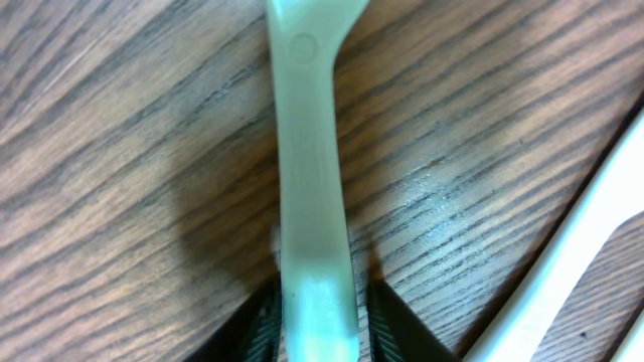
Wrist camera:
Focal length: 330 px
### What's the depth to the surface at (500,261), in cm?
9.1 cm

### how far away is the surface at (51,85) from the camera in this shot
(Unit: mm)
71 mm

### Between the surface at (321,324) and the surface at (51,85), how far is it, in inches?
3.3 in

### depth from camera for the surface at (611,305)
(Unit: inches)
3.9 in

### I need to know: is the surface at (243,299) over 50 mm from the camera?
yep

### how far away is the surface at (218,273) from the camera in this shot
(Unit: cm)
9.2 cm

